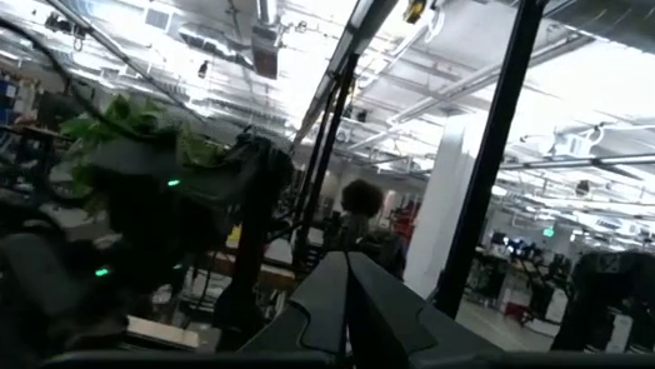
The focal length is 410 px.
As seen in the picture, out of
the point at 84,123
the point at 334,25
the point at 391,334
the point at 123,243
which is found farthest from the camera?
the point at 334,25

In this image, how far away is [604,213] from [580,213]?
27.7 cm

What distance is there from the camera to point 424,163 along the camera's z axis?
17.719 feet

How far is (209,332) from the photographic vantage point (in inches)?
32.49

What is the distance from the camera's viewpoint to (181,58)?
5.319 m

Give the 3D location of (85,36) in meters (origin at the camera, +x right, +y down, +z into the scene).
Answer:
(-3.129, -1.905, 5.178)

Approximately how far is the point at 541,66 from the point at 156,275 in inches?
164.45

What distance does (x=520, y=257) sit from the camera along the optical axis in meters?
5.352

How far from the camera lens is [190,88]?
5393 mm

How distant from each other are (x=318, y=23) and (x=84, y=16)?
10.138ft

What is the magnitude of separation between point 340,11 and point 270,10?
27.33 inches

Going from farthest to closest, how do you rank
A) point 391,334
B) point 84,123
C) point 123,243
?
point 84,123 > point 123,243 > point 391,334

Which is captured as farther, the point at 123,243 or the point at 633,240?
the point at 633,240

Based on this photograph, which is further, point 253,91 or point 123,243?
point 253,91

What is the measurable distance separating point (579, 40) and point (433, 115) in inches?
86.26

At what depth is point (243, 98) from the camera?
5.407 m

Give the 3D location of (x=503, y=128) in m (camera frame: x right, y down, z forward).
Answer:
(0.321, -0.102, 0.754)

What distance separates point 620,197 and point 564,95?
2076mm

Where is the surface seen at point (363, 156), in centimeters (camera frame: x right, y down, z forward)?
(48.0, -36.8, 555.7)

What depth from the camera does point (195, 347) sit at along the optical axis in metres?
0.774

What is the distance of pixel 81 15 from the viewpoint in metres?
4.935

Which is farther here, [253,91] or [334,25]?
[253,91]

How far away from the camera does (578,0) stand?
2.349m
